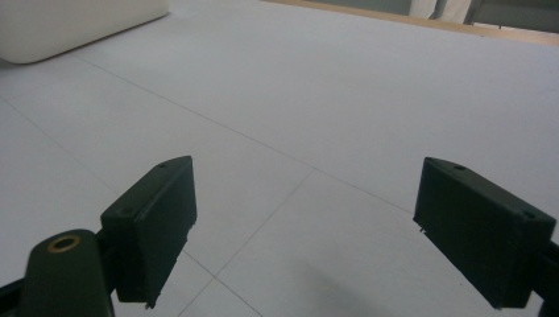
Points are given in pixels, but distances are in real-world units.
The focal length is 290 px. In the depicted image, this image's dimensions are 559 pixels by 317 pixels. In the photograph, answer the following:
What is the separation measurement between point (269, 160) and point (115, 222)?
142 mm

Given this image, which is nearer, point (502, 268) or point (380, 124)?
point (502, 268)

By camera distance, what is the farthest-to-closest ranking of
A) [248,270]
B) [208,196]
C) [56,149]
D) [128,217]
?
[56,149] > [208,196] > [248,270] > [128,217]

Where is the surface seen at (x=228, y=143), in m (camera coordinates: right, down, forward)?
(-0.038, -0.012, 0.218)

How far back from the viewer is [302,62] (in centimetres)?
30.9

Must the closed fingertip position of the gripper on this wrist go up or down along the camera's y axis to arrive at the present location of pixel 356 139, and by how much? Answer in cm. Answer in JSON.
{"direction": "up", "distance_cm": 2.3}

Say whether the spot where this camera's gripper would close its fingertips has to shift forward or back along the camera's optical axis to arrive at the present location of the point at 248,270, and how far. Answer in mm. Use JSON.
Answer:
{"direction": "forward", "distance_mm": 32}

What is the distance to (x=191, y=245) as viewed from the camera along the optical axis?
0.514 ft

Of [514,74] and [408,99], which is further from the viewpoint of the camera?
[514,74]

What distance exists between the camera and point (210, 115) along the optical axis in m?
0.246

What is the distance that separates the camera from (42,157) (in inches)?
8.51

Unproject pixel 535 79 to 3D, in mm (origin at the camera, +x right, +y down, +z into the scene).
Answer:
(238, -73, 263)

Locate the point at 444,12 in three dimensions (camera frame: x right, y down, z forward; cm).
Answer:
(88.3, -77.6, 150.4)

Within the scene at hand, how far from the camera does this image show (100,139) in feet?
0.752

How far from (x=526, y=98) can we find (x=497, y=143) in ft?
0.254

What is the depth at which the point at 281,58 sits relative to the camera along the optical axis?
1.046ft

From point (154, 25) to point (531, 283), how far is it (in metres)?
0.484

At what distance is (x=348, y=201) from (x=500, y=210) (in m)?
0.106

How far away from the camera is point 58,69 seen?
328 millimetres

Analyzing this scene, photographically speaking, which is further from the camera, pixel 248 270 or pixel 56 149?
pixel 56 149

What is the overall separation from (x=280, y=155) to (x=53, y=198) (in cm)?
15.3

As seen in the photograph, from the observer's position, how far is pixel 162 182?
0.079m

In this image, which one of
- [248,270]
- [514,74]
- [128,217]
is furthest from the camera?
[514,74]

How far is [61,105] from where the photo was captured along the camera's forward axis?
0.888ft

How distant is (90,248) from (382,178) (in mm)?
165

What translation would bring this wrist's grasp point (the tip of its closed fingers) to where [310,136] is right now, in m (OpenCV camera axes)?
(0.016, -0.025, 0.107)

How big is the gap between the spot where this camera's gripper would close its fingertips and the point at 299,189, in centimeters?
7.1
